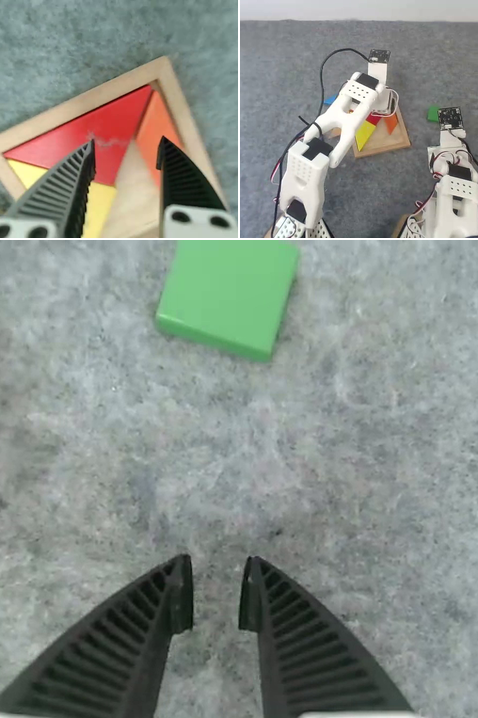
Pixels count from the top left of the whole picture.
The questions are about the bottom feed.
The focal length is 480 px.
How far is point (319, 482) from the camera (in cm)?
15.3
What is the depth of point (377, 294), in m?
0.162
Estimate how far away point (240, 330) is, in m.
0.143
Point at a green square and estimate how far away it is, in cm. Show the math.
Pixel: (229, 288)
Edges: (169, 271), (286, 305)
Size in the image = √((286 − 169)² + (305 − 271)²) = 122 px
True size ≈ 3.6 cm
Distance = focal length × true size / size in the image = 480 × 3.6 / 122 = 14.2 cm
